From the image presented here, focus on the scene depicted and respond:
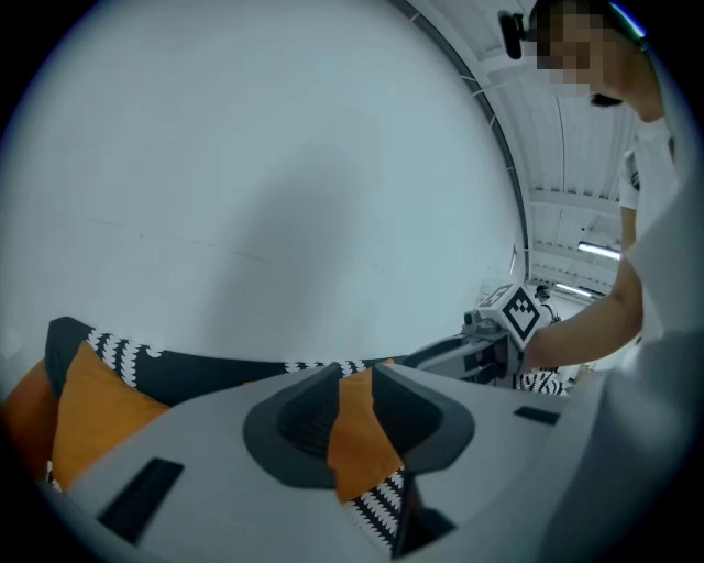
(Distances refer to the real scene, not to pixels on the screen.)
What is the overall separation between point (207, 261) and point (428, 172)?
85.4cm

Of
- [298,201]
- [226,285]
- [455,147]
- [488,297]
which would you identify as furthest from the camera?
[455,147]

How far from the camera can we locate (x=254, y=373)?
0.388 metres

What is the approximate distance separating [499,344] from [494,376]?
0.153ft

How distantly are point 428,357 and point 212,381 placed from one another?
1.661 feet

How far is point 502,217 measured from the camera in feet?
4.253

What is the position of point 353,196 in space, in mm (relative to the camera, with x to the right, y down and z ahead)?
(3, -265, 469)

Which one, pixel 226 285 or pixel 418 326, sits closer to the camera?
pixel 226 285

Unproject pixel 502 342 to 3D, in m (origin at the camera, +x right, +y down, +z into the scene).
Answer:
(0.178, 0.071, 0.151)

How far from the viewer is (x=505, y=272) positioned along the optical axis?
109.6 cm

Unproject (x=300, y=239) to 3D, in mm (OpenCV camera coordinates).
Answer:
(-139, -118, 423)

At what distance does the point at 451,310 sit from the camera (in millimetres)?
992

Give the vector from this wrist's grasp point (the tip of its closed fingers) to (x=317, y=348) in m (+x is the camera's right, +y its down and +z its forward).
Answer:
(-0.127, 0.165, 0.419)

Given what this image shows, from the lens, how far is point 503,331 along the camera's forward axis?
0.516 ft

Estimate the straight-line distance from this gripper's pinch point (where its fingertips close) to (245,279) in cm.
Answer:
38.7

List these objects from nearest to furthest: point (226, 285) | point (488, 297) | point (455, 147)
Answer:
point (488, 297) < point (226, 285) < point (455, 147)

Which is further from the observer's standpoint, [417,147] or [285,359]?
[417,147]

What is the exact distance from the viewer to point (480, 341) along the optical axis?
0.173 m

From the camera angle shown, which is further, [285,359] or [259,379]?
[285,359]

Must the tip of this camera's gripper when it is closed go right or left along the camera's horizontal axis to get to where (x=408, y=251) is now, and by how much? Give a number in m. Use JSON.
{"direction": "right", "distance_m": 0.218}

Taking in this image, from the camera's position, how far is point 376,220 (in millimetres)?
531

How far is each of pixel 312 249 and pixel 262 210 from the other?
16.5cm

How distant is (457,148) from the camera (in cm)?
69.1

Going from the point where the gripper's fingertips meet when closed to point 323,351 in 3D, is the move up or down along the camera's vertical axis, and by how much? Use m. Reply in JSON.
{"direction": "down", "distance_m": 0.183}

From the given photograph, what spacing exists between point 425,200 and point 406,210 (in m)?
0.132

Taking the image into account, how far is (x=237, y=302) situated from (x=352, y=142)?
57.0 cm

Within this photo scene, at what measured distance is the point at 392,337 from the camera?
71.7 cm
